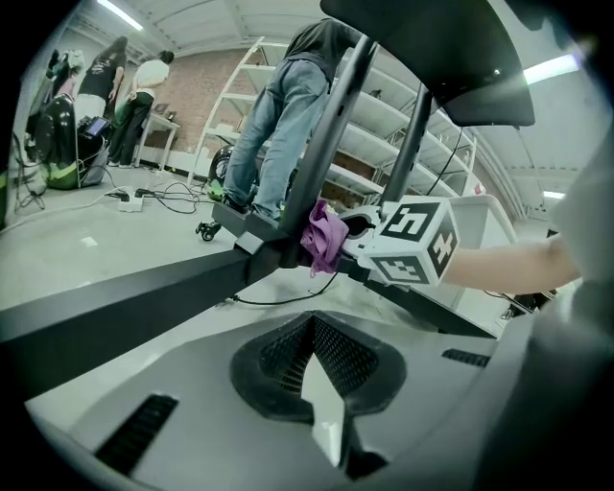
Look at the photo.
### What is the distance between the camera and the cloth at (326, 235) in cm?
approximately 20.4 centimetres

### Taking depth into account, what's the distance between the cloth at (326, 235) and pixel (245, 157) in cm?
approximately 73.0 centimetres

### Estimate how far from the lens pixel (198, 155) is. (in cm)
approximately 116.6 centimetres

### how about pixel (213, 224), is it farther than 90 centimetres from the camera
nope

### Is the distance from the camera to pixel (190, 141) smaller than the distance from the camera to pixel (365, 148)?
nope

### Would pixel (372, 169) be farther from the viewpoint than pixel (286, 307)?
yep

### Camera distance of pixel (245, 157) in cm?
approximately 67.0 centimetres

